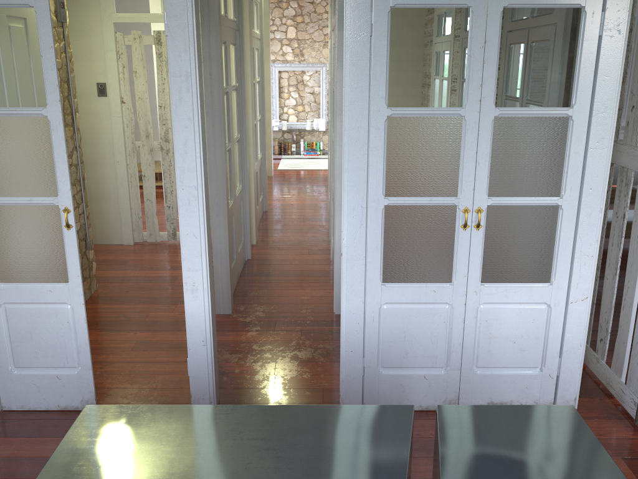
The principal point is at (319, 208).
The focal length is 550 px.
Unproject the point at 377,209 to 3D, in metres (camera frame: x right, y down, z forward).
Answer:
(0.28, 0.00, 2.69)

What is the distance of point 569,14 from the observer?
2.48 metres

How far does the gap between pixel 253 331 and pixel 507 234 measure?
1937 millimetres

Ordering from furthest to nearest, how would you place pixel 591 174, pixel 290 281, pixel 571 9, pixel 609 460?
1. pixel 290 281
2. pixel 591 174
3. pixel 571 9
4. pixel 609 460

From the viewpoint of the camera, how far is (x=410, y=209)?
8.89 ft

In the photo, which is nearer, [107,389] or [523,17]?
[523,17]

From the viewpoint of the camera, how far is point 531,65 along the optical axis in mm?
2536

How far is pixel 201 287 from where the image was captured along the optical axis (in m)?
2.79

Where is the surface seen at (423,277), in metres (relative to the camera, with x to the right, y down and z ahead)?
(0.53, 0.35, 2.80)

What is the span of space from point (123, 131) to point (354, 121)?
139 inches

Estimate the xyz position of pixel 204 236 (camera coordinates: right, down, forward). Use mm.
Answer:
(-567, 136, 2736)

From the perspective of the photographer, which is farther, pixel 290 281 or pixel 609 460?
pixel 290 281

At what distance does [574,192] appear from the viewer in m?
2.67

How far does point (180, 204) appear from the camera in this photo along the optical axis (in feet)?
8.79

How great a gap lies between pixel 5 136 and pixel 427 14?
2050 mm

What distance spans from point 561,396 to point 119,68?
4615 mm

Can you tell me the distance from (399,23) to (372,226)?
95cm

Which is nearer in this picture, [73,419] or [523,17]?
[523,17]

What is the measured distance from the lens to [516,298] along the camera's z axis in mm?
2815

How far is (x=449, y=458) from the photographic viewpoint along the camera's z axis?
1.68 meters

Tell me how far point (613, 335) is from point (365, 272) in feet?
7.01

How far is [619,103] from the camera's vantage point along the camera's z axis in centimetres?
304

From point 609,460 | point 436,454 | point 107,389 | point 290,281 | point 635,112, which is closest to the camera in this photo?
point 609,460
